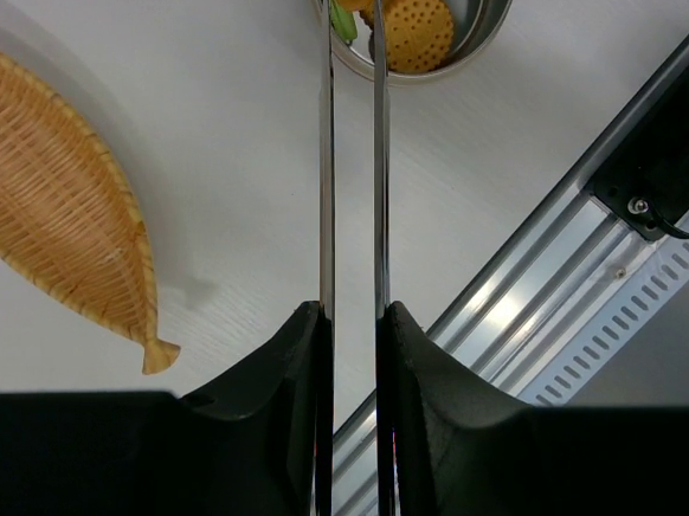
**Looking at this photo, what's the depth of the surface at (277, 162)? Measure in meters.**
About 0.321 meters

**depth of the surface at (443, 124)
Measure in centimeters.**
About 31.5 centimeters

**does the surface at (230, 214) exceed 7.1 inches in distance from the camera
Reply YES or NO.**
YES

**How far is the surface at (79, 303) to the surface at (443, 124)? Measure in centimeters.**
About 27.6 centimeters

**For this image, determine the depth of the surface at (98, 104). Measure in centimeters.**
About 30.7 centimeters

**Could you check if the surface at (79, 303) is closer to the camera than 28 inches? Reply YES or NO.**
YES

